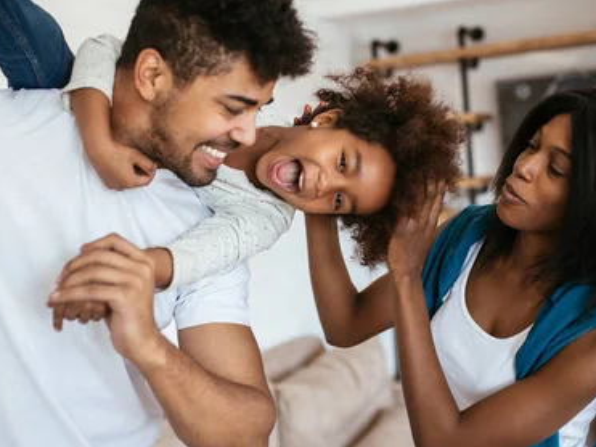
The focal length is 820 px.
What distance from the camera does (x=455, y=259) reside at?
164 cm

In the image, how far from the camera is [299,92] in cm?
475

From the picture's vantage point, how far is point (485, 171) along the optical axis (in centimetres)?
543

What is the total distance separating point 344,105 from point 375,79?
0.29 feet

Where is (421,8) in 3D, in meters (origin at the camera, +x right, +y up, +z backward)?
(0.79, 1.37, -5.19)

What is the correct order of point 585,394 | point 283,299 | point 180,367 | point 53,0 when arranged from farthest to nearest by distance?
1. point 283,299
2. point 53,0
3. point 585,394
4. point 180,367

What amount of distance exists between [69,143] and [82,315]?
1.10 ft

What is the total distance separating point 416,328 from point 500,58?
419 cm

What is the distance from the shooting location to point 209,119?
117 centimetres

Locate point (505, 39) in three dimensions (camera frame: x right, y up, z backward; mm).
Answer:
(1325, 1177, -5225)

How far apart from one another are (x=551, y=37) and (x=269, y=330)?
233cm

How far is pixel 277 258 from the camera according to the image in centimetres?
449

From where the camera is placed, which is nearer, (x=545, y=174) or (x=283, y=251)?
(x=545, y=174)

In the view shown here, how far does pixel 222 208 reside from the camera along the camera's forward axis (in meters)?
1.36

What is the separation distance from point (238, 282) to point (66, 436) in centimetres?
34

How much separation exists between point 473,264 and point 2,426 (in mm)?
926

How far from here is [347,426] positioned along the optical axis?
394cm

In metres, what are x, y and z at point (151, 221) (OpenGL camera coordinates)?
(-0.22, 0.00, -1.24)

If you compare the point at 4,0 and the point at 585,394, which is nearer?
the point at 4,0

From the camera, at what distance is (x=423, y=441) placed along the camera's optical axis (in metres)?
1.45

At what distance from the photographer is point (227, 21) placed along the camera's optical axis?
1.13 metres

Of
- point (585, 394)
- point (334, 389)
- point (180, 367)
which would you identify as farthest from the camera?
point (334, 389)

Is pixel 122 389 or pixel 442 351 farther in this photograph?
pixel 442 351
